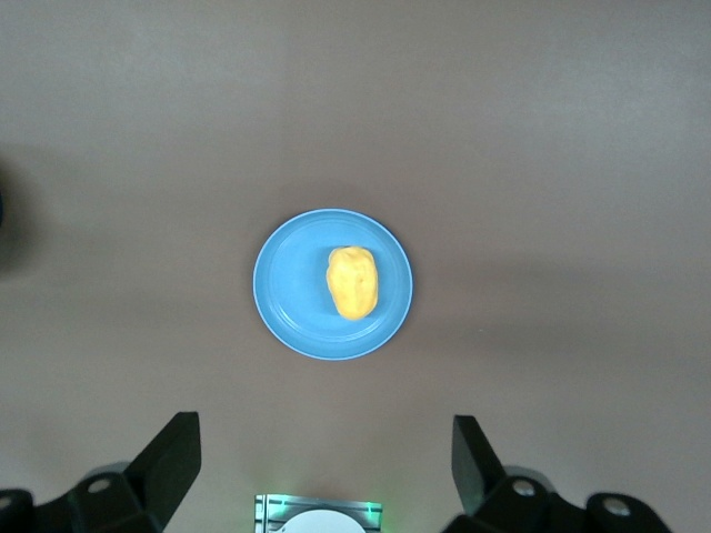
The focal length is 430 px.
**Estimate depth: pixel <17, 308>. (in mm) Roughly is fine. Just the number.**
574

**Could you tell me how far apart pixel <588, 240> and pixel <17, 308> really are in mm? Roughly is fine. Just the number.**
760

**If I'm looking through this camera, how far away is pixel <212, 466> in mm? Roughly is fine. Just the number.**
636

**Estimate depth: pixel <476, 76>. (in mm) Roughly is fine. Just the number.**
499

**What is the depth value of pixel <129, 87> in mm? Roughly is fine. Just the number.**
503

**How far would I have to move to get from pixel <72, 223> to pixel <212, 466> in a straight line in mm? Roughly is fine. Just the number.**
394

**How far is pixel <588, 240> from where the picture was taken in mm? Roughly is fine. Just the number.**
547

